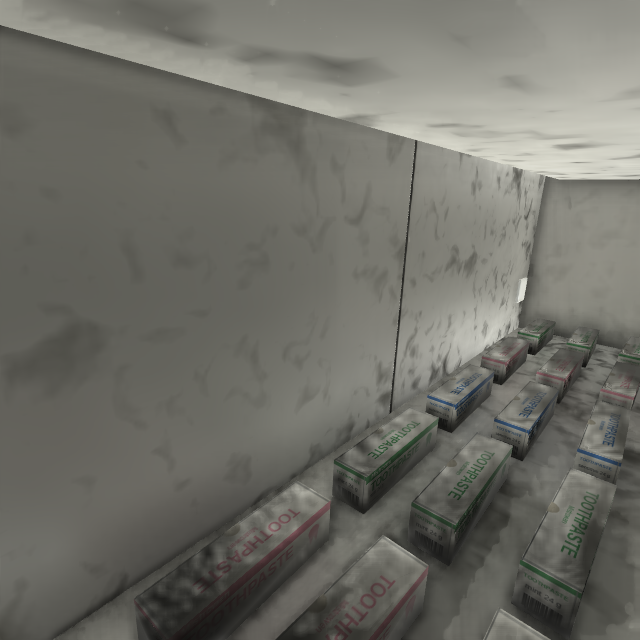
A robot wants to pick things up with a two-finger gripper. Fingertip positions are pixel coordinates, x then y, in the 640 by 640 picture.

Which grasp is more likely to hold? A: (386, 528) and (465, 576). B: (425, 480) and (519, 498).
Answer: B

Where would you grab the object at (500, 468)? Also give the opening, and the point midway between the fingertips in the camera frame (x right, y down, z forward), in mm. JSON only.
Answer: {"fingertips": [[413, 493], [508, 512]], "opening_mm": 64, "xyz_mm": [98, 128, 287]}

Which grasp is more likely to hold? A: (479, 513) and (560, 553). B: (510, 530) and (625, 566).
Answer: B

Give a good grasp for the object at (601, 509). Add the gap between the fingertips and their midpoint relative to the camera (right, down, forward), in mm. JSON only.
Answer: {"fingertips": [[523, 525], [617, 573]], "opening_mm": 51, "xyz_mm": [152, 140, 252]}

